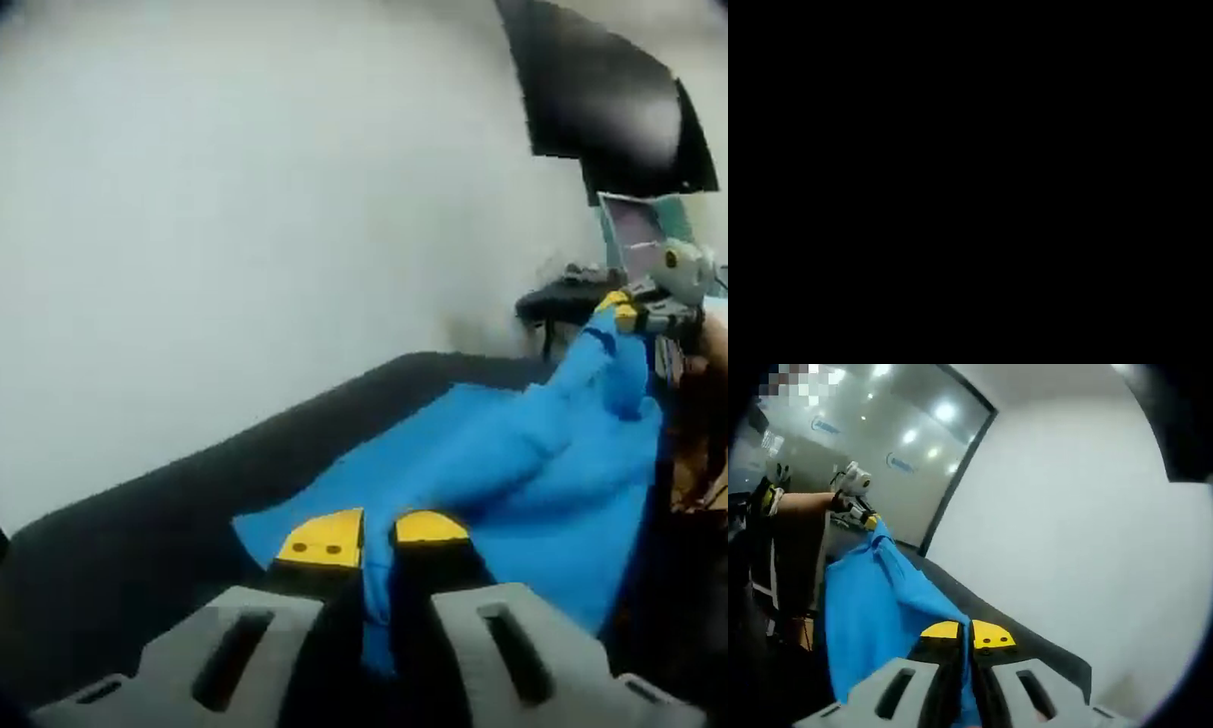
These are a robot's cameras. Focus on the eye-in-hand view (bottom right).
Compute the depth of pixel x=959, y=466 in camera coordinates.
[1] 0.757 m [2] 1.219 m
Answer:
[2] 1.219 m
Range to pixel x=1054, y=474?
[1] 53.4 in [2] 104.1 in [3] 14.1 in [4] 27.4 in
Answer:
[4] 27.4 in
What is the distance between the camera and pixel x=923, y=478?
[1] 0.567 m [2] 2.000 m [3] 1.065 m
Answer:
[3] 1.065 m
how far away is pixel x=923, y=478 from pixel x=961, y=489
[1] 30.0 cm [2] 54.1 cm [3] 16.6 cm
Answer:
[1] 30.0 cm
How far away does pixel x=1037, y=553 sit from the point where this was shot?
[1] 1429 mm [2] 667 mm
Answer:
[2] 667 mm
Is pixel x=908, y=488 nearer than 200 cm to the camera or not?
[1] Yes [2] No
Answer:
[1] Yes
